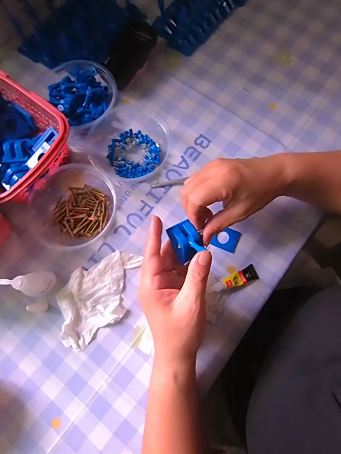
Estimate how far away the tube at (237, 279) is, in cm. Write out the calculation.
Edge pixels: (212, 291), (255, 270)
True size ≈ 6.3 cm
Size in pixels = sqrt((255 - 212)^2 + (291 - 270)^2) = 48 px
Focal length ≈ 250 px
Distance = focal length * true size / size in pixels = 250 * 6.3 / 48 = 32.8 cm
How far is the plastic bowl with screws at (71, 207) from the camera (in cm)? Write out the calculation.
Edge pixels: (28, 206), (117, 206)
True size ≈ 12.4 cm
Size in pixels = 117 - 28 = 89 px
Distance = focal length * true size / size in pixels = 250 * 12.4 / 89 = 34.8 cm
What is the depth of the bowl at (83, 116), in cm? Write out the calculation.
Edge pixels: (48, 94), (117, 94)
True size ≈ 10.7 cm
Size in pixels = 117 - 48 = 69 px
Distance = focal length * true size / size in pixels = 250 * 10.7 / 69 = 38.8 cm
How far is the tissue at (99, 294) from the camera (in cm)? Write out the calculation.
Edge pixels: (62, 325), (143, 259)
True size ≈ 13.7 cm
Size in pixels = sqrt((143 - 62)^2 + (325 - 259)^2) = 104 px
Distance = focal length * true size / size in pixels = 250 * 13.7 / 104 = 32.9 cm
